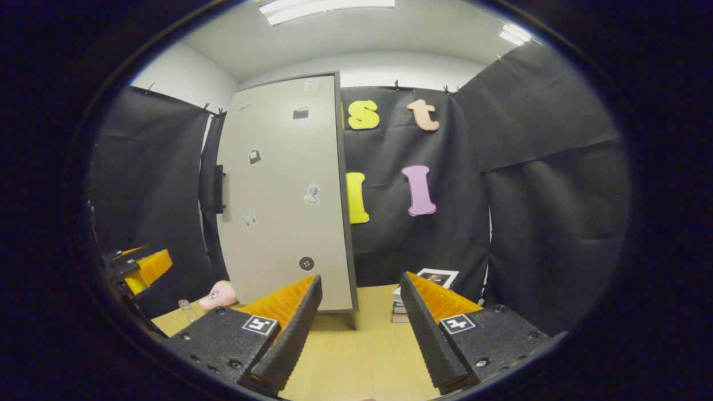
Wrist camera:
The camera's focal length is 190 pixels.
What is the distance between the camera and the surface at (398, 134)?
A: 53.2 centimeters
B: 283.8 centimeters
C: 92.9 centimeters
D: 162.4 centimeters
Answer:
C
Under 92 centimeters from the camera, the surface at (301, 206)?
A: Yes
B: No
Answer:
A
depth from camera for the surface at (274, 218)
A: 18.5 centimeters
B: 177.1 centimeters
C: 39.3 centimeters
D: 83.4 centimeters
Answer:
C
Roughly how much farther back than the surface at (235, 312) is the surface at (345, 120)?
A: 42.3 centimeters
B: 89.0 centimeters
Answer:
B
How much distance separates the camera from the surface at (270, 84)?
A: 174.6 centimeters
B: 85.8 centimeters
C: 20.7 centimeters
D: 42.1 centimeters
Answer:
D
